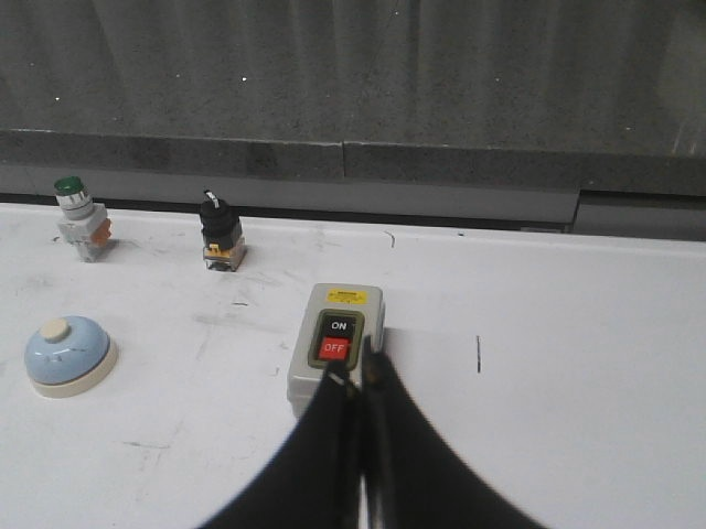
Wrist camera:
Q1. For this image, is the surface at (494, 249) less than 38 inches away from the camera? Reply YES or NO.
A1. YES.

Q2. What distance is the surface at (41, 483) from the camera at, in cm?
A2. 35 centimetres.

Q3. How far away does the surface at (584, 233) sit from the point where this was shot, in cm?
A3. 54 centimetres.

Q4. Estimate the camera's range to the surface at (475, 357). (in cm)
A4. 42 centimetres.

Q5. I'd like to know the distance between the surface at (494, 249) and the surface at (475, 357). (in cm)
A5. 14 centimetres.

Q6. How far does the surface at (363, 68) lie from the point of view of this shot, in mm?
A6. 654 millimetres.

